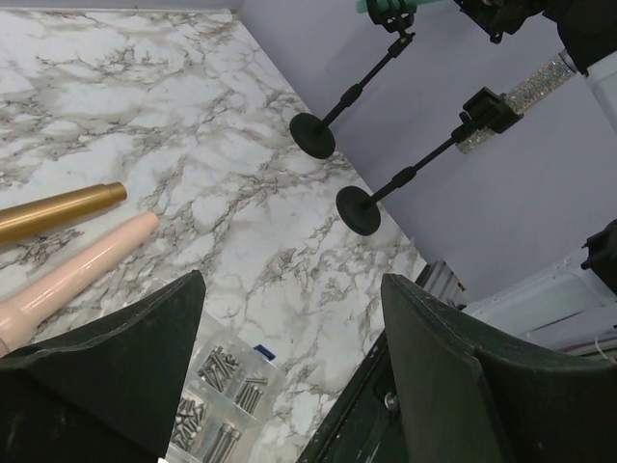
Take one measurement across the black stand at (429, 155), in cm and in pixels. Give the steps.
True size ≈ 33.5 cm
Endpoints: (344, 221), (504, 97)
Size in the image = √((504 - 344)² + (221 - 97)²) = 202 px
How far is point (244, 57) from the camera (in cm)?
78.4
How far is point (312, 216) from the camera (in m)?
0.69
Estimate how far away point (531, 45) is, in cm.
62.2
